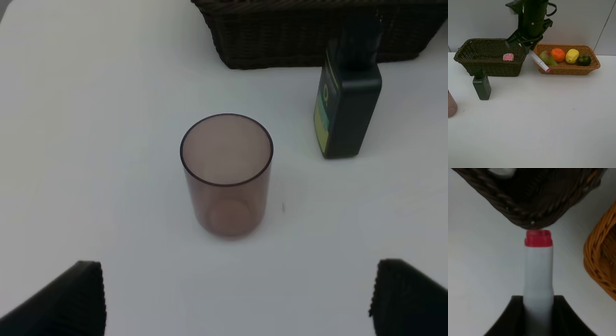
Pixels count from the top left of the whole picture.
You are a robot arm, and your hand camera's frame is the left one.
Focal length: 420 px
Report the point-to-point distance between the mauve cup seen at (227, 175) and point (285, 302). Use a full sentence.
The straight-line distance between the mauve cup seen at (227, 175) and point (285, 302) is 11.9 cm.
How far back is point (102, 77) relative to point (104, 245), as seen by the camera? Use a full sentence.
Point (102, 77) is more remote from the camera than point (104, 245) by 12.4 cm.
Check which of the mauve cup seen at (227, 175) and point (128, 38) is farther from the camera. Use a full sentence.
Of the mauve cup seen at (227, 175) and point (128, 38), the one with the larger depth is point (128, 38).
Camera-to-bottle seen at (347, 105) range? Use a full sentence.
From where the picture was taken, the bottle seen at (347, 105) is about 35.5 cm away.
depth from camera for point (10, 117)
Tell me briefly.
From the lens, point (10, 117) is about 45.6 cm away.
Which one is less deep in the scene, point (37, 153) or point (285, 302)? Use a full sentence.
Of point (37, 153) and point (285, 302), the camera is closer to point (285, 302).
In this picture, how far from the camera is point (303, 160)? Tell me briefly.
The picture puts point (303, 160) at a depth of 42.2 cm.
